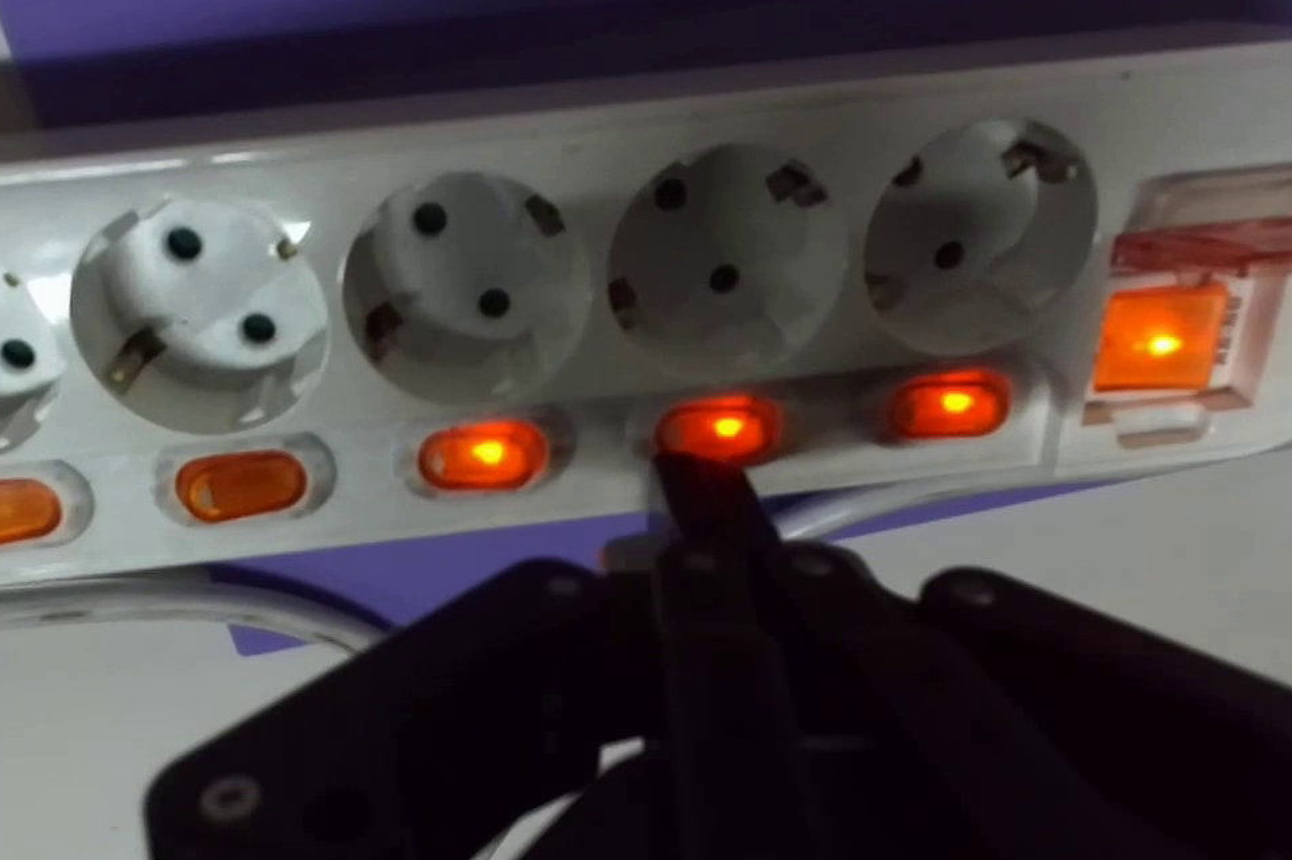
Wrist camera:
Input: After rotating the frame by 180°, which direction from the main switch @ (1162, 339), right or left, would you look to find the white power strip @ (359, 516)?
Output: right
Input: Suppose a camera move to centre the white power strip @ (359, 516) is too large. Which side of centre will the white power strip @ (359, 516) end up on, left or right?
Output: right
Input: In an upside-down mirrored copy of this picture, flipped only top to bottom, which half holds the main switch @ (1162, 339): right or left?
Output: right
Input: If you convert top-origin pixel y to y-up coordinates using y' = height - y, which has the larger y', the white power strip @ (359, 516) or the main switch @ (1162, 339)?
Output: the main switch
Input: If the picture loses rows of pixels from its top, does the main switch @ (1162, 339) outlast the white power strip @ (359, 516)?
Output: no
